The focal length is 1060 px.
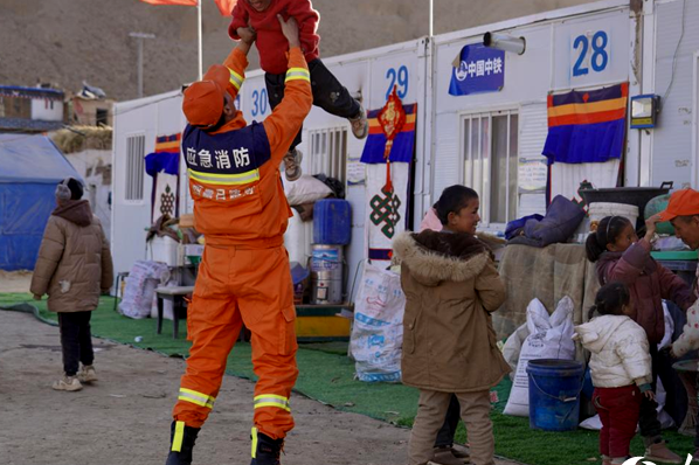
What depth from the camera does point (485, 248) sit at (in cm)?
562

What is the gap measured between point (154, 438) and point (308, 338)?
5.90 metres

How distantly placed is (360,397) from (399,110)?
472 cm

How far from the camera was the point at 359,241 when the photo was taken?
1360 centimetres

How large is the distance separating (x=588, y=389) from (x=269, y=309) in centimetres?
310

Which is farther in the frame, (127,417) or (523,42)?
(523,42)

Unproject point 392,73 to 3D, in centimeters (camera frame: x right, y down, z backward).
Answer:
(52, -194, -1284)

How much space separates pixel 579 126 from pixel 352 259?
4.56 m

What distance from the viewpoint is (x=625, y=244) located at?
23.4 feet

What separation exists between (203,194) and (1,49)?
250 feet

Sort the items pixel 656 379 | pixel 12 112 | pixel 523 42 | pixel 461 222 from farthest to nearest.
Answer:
pixel 12 112 → pixel 523 42 → pixel 656 379 → pixel 461 222

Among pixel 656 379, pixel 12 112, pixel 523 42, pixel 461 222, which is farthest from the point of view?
pixel 12 112

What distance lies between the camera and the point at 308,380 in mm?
9929

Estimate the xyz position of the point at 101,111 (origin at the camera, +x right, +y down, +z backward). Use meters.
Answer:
(-12.32, -6.01, -52.86)

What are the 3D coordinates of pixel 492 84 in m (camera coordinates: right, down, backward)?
(1.52, -1.57, -11.22)

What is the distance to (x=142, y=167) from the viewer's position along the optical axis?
65.9 ft

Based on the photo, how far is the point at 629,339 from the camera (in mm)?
6160

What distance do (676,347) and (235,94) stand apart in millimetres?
2924

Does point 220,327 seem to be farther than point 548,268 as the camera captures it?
No

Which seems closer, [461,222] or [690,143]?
[461,222]

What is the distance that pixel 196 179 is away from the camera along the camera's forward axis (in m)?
5.83

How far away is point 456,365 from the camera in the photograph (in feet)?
18.2

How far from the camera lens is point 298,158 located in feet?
23.1
